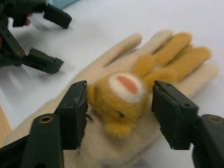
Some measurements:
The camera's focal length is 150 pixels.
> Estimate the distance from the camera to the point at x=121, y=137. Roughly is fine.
10 cm
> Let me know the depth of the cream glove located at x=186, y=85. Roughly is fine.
12 cm
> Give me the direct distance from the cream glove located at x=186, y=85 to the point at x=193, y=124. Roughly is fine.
6 cm
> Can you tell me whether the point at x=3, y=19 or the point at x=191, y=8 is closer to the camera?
the point at x=3, y=19
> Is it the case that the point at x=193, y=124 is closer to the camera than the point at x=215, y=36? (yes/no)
yes
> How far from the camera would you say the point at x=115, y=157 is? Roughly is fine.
11 cm
